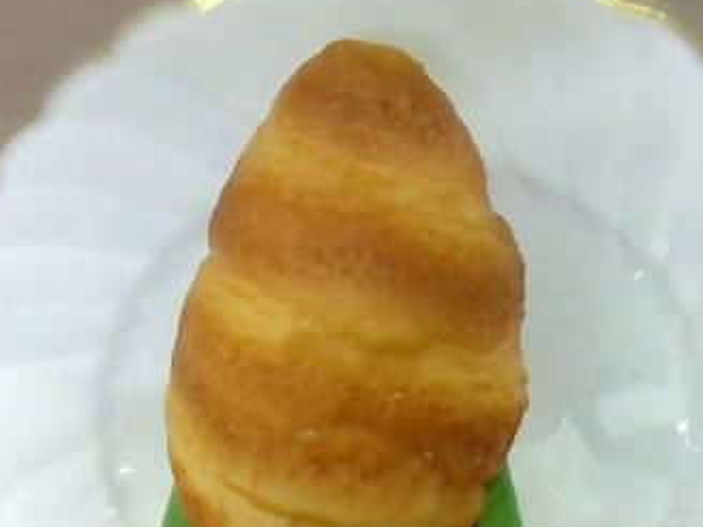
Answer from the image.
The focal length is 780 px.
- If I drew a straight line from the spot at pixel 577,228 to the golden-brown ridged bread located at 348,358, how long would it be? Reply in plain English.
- Looks like 5.1 centimeters.
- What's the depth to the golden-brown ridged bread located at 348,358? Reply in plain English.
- Roughly 10.3 centimeters from the viewpoint.
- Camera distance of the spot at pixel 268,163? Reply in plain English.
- 10.7 centimeters, roughly.
